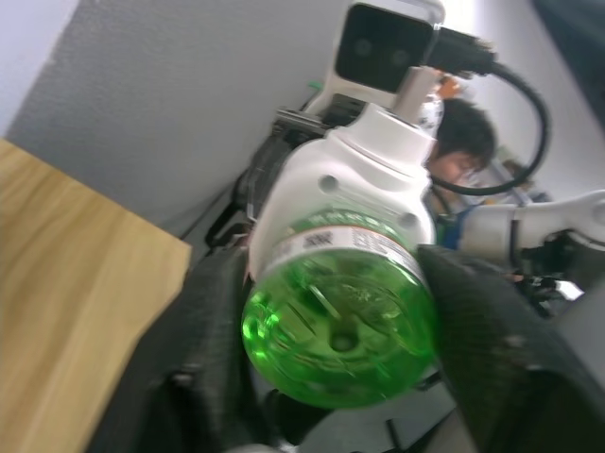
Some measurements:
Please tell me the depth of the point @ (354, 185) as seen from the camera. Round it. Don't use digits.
Ten centimetres
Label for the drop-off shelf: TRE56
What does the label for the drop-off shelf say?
The drop-off shelf's label says TRE56.
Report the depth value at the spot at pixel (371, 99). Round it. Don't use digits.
Nineteen centimetres
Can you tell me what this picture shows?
A shiny green, bottle-like object is held between dark gripper fingers beside a wooden surface, with white robot parts and a dark-haired person in the background.
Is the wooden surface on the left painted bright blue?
No, it's light brown.
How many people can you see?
One person.
